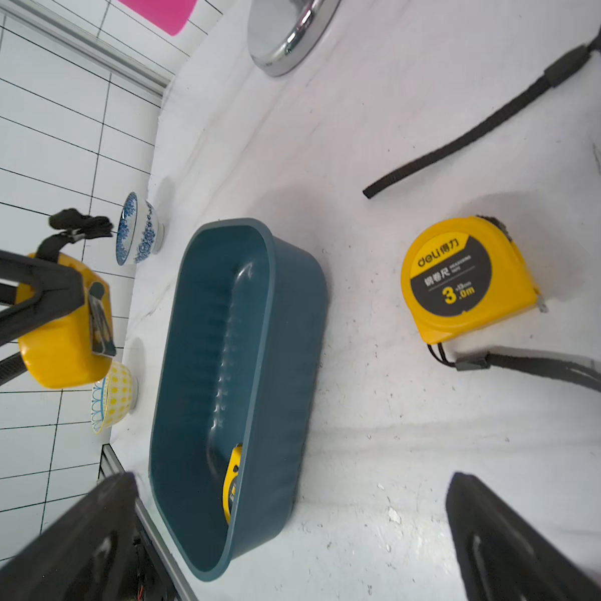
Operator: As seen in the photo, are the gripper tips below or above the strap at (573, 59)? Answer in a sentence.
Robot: The gripper tips appear below the strap at (573, 59) in the photo.
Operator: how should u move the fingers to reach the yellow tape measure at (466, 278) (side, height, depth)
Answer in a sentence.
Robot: The fingertips need to go 8.3 centimetres to the right, 2.5 centimetres up and 8.7 centimetres forward.
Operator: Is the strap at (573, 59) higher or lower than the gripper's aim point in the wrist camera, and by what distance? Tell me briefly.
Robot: Looks like 11.2 centimetres up.
